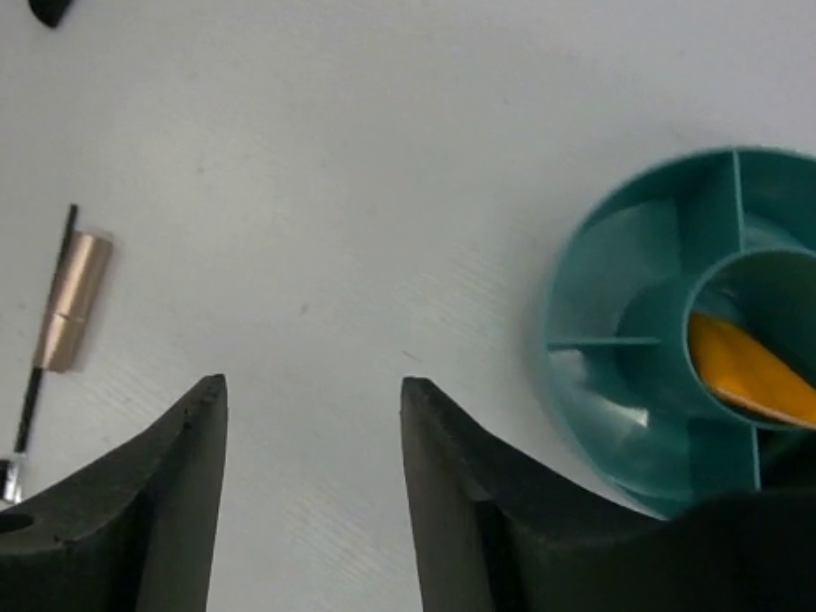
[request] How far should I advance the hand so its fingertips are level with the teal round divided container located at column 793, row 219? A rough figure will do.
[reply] About 14cm
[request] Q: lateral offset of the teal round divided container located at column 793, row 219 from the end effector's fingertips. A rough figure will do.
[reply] Right: 21cm
